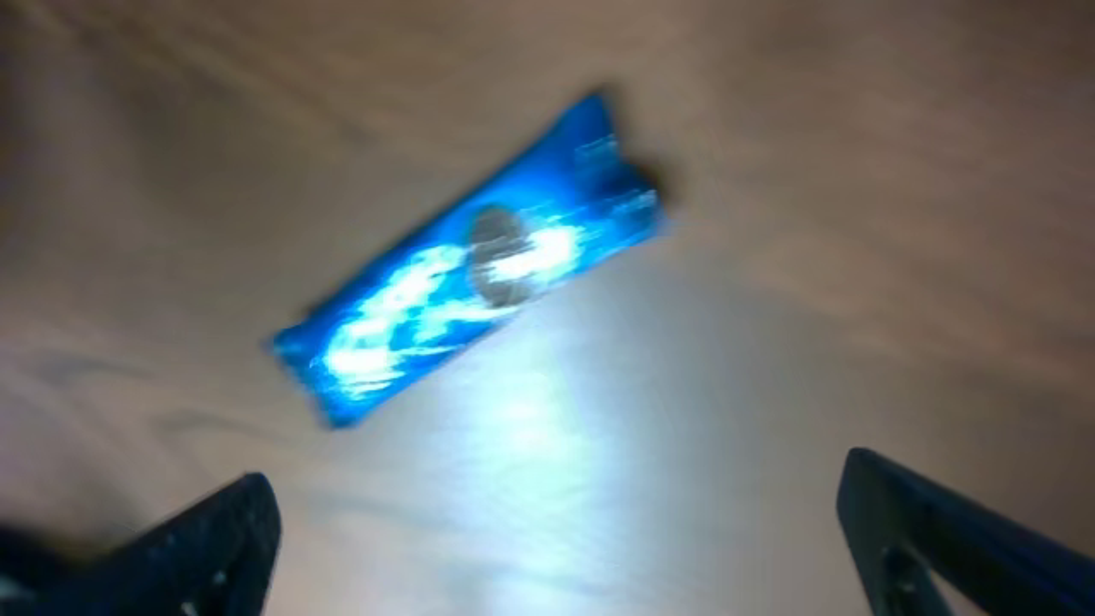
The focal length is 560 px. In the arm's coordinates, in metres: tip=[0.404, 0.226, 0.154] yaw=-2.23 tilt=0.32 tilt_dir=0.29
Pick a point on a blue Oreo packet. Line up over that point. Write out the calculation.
Blue Oreo packet: pixel (565, 207)
Where the gripper would land: (640, 297)
Gap right in the image ≈ -0.030 m
Gap up in the image ≈ 0.040 m
Image right, in the arm's axes = (cos(yaw), sin(yaw)) = (cos(-2.23), sin(-2.23)) = (-0.612, -0.790)
Image up, in the arm's axes = (-sin(yaw), cos(yaw)) = (0.790, -0.612)
Move = gap right × image right + gap up × image up = -0.030 × (-0.612, -0.790) + 0.040 × (0.790, -0.612) = (0.050, -0.001) m
Target = tip + move = (0.404, 0.226) + (0.050, -0.001) = (0.454, 0.225) m
Length of the move = √(0.050² + (-0.001)²) = 0.050 m
Already lined up (within 0.02 m)? 0.050 ≥ 0.02, so no
